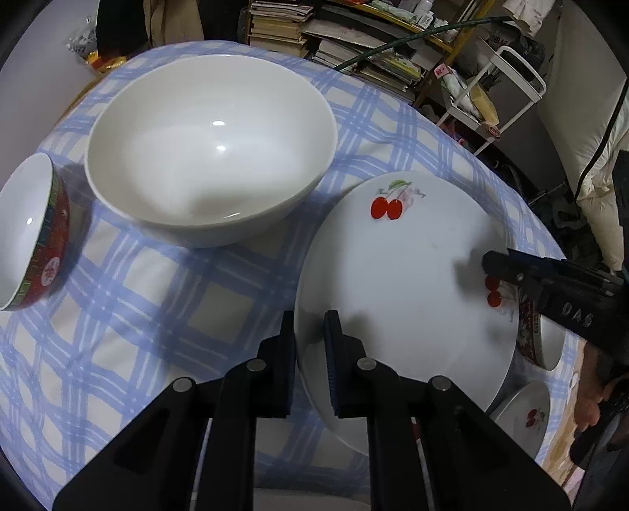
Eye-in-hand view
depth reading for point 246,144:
6.1 in
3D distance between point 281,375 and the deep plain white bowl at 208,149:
6.0 in
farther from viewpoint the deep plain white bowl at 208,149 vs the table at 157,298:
the deep plain white bowl
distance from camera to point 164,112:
4.6 in
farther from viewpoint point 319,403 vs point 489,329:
point 489,329
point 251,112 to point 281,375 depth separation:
2.6 in
